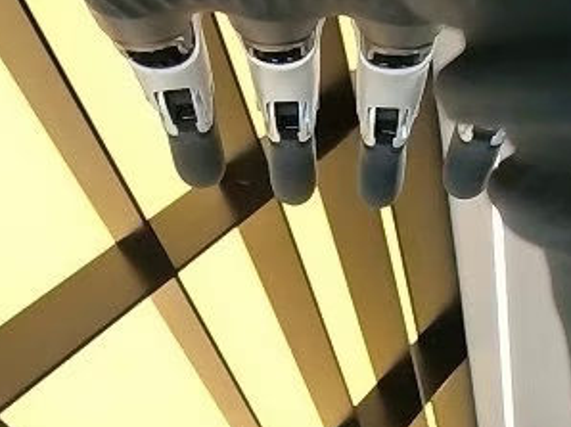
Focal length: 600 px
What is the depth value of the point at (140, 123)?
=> 0.666 m.
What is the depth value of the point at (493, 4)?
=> 0.057 m.
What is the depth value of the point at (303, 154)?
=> 0.171 m.
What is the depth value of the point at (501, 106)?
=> 0.062 m.
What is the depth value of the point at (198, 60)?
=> 0.129 m.
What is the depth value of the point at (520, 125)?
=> 0.062 m.
